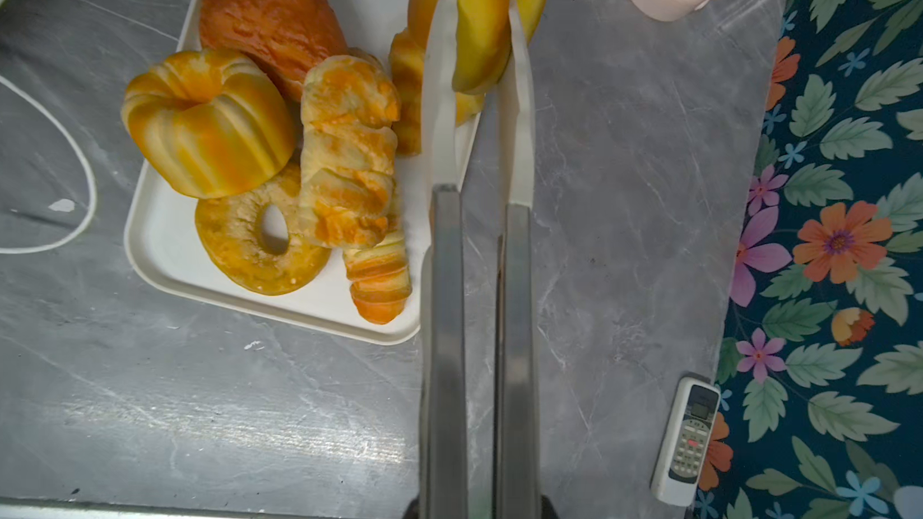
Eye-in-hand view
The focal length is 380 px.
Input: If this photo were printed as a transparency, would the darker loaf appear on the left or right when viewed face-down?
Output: right
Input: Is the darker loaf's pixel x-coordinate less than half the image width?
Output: yes
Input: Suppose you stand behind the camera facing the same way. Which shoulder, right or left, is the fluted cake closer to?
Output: left
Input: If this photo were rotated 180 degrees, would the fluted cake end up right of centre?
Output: yes
